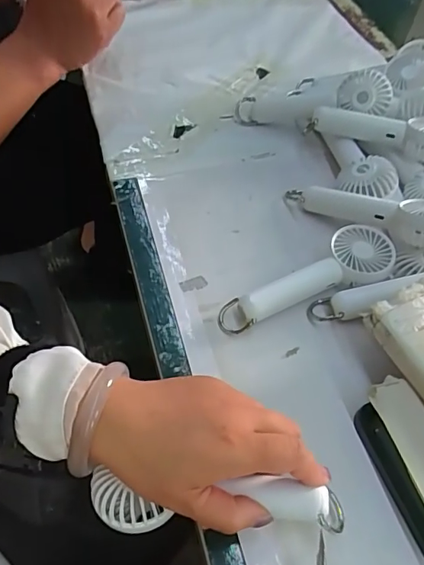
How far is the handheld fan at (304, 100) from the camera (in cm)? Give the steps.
Opposite edges: (236, 106), (392, 89)
True span ≈ 17.5 cm
Apparent span = √((392 - 236)² + (106 - 89)²) = 157 px
Focal length ≈ 470 px
Depth = focal length × true span / apparent span = 470 × 17.5 / 157 = 52.4 cm
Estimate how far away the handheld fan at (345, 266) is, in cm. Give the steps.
Opposite edges: (217, 316), (396, 249)
True span ≈ 16.4 cm
Apparent span = √((396 - 217)² + (316 - 249)²) = 191 px
Depth = focal length × true span / apparent span = 470 × 16.4 / 191 = 40.4 cm
